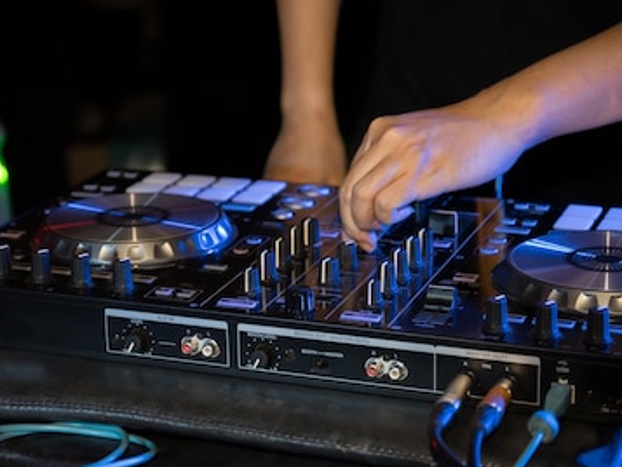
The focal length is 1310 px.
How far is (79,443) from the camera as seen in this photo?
3.90 ft

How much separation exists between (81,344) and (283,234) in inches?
10.1

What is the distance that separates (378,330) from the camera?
3.69 ft

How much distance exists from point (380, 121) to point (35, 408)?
45 cm

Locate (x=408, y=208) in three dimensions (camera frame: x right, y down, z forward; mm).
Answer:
(101, -26, 1368)

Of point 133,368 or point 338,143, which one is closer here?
point 133,368

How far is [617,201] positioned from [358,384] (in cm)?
76

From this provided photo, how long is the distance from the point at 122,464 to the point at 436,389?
28 cm

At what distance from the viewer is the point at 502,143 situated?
1.33m

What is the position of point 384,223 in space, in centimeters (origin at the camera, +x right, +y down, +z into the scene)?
(7, -1, 131)

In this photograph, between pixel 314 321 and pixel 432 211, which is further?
pixel 432 211

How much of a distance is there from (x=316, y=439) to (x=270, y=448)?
0.15 ft

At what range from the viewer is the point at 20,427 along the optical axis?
1187 mm

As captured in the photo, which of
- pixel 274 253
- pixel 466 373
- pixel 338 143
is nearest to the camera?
pixel 466 373

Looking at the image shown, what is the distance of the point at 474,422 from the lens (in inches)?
40.6

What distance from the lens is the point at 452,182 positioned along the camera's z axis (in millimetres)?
1304

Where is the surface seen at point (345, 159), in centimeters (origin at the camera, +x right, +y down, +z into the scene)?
(6, -12, 218)

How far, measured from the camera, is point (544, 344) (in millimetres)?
1081

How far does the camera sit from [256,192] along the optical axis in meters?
1.56

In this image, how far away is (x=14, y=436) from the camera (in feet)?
3.94

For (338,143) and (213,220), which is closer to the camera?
(213,220)

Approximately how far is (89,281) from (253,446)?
0.79ft

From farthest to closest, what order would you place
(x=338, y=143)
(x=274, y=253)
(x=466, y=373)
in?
(x=338, y=143) > (x=274, y=253) > (x=466, y=373)
